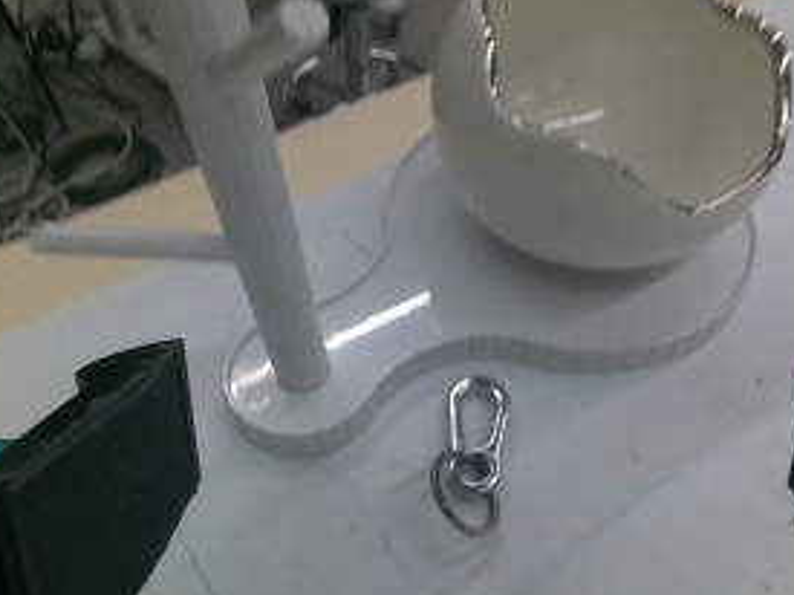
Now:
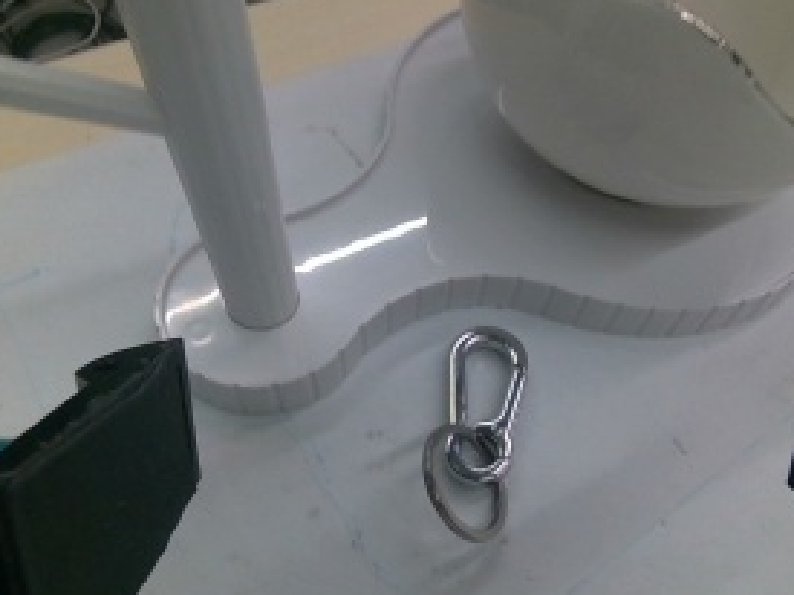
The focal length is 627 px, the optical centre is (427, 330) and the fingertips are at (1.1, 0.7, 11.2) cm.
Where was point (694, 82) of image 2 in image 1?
[598, 188]
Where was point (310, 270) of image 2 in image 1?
[338, 345]
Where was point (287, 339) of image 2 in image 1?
[323, 397]
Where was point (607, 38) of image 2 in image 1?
[534, 163]
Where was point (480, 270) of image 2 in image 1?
[466, 332]
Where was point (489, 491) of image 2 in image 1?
[486, 500]
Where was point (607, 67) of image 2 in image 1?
[538, 181]
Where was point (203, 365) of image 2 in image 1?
[262, 421]
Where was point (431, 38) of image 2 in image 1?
[416, 155]
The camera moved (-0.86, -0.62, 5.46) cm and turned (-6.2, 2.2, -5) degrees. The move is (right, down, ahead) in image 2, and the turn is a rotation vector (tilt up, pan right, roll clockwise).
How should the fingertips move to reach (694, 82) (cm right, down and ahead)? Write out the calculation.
In image 1: (598, 188)
Lens distortion: small
Corrected for the turn = (598, 188) rotated by (6.2, -2.2, 5) degrees = (592, 131)
Shift in x = 592 - 694 = -102 px
Pixels from centre = 592 - 427 = 165 px
Depth = (focal length · move right - pixels from centre · move ahead) / shift = (627 · (-0.86) - 165 · 5.46) / (-102) = (-539.22 - 900.9) / (-102) = -1440.12 / (-102) = 14.1 cm
Right of the camera = (x - centre x) · depth / focal length = (694 - 427) · 14.1 / 627 = 6.0 cm
Down from the camera = (y - centre y) · depth / focal length = (82 - 330) · 14.1 / 627 = -5.6 cm
Offset = (right, down, depth) - fingertips = (6.0, -5.6, 14.1) - (1.1, 0.7, 11.2) = (4.9, -6.3, 2.9) cm
Between the fingers? no
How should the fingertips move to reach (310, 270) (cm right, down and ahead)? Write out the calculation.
In image 1: (338, 345)
Lens distortion: small
Corrected for the turn = (338, 345) rotated by (6.2, -2.2, 5) degrees = (315, 268)
Shift in x = 315 - 310 = 5 px, too small to triangulate
Depth by eye ≈ 18.2 cm
Right of the camera = (x - centre x) · depth / focal length = (310 - 427) · 18.2 / 627 = -3.4 cm
Down from the camera = (y - centre y) · depth / focal length = (270 - 330) · 18.2 / 627 = -1.7 cm
Offset = (right, down, depth) - fingertips = (-3.4, -1.7, 18.2) - (1.1, 0.7, 11.2) = (-4.5, -2.4, 7.0) cm
Between the fingers? no
